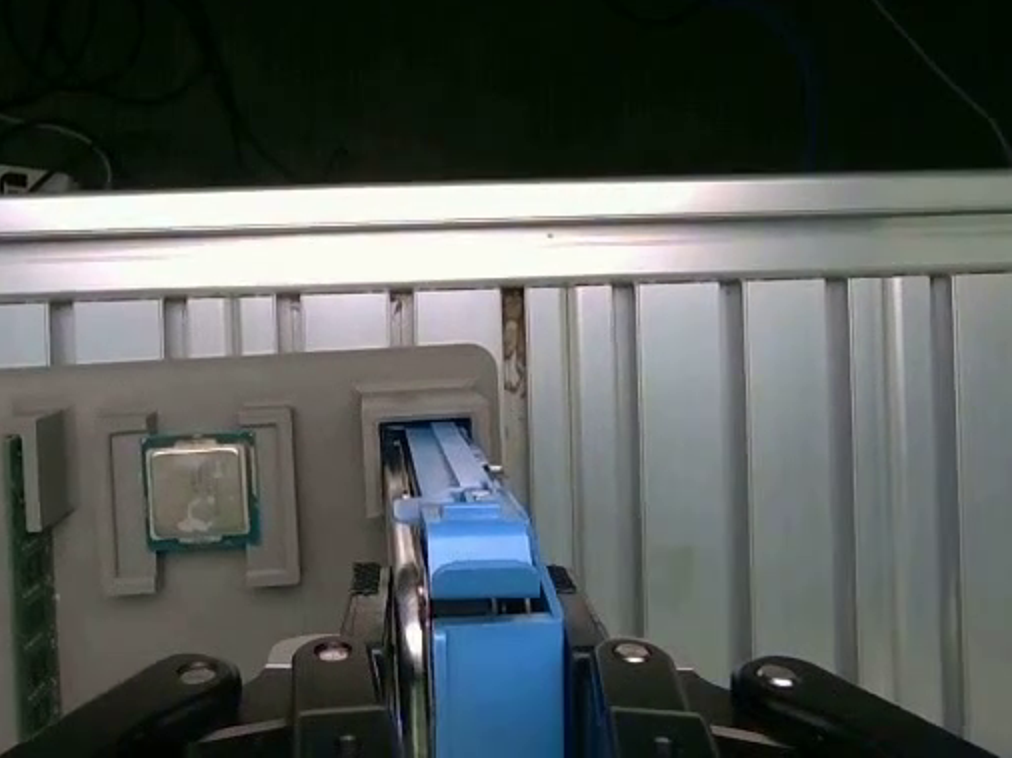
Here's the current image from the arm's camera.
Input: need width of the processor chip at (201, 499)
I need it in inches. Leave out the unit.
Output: 1.4
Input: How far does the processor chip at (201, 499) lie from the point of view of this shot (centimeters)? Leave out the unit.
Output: 25.7
